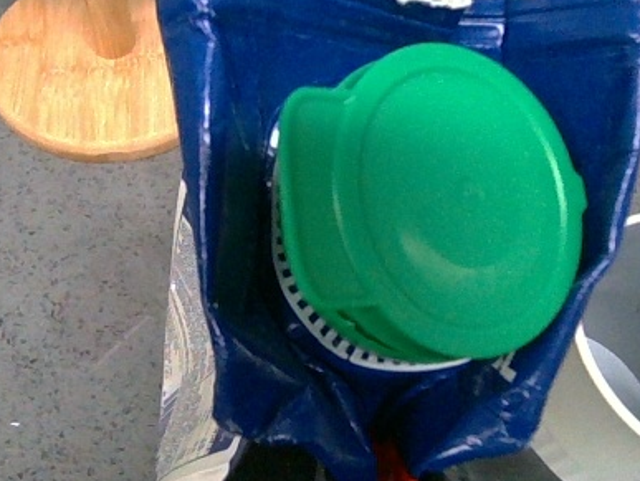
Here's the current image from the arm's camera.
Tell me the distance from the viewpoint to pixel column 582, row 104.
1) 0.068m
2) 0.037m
1) 0.068m
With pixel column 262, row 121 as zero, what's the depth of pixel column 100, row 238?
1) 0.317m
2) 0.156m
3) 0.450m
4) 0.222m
4) 0.222m
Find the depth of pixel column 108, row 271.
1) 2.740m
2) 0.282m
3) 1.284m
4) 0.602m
2) 0.282m
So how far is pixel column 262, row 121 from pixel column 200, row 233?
0.014m
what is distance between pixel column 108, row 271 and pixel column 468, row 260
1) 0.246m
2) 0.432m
1) 0.246m
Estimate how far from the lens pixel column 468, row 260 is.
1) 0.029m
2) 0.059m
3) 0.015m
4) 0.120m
2) 0.059m
